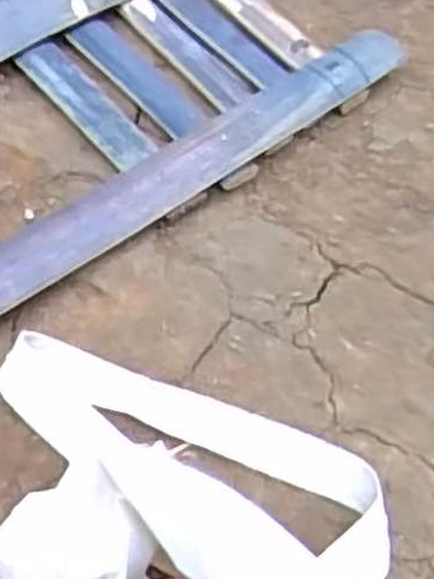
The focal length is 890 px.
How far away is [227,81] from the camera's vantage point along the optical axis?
63.4 centimetres

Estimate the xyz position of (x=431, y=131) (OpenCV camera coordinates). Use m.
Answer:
(0.147, -0.108, 0.639)

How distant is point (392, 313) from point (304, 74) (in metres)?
0.187

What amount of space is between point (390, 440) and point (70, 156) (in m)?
0.276

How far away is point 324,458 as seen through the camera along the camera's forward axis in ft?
1.599

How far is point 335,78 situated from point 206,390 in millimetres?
248

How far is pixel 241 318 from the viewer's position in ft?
1.778

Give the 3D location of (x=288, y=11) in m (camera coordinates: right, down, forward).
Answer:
(0.053, -0.210, 0.698)

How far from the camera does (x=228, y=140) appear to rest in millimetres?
590

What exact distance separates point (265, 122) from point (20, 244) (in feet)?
0.613

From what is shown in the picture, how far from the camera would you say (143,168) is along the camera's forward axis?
57.5cm

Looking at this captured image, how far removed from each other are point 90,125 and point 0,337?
6.49 inches

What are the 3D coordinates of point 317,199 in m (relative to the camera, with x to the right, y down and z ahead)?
(0.066, -0.058, 0.604)

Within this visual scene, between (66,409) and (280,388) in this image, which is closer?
(66,409)

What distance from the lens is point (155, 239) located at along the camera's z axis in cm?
56.2

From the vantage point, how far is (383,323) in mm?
549

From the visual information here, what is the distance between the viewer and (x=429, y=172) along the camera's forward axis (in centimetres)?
62.3

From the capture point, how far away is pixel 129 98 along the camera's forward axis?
62.2 centimetres

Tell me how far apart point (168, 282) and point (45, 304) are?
3.00 inches
